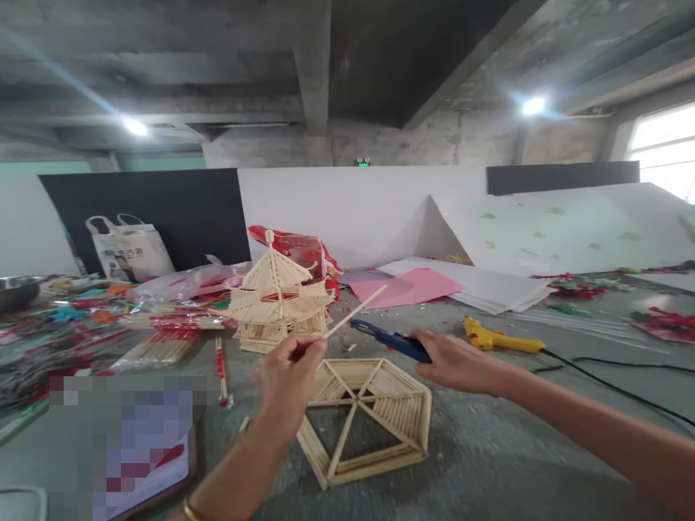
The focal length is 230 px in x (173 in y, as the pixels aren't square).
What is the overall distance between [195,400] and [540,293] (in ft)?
2.789

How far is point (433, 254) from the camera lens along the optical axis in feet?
3.525

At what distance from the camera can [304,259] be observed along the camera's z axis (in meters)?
0.749

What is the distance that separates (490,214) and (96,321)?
143.5 cm

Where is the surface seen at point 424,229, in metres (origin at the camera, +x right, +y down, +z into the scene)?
(0.360, -0.198, 1.083)

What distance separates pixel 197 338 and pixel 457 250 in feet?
3.269

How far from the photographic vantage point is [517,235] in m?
0.966

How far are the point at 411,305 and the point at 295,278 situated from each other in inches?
13.71

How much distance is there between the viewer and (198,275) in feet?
2.472

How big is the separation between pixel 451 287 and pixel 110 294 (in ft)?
3.588

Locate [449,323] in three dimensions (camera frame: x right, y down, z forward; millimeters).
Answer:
(226, 186, 517)

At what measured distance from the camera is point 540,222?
3.304 ft

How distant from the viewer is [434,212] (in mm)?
1047

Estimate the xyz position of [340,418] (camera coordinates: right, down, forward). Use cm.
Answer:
(-0.9, 26.2, 28.7)

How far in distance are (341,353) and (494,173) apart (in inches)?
48.35

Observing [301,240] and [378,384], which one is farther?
[301,240]

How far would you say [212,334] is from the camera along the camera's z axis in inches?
19.58

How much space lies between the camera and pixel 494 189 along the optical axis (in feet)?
3.638

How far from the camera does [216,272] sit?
0.848m
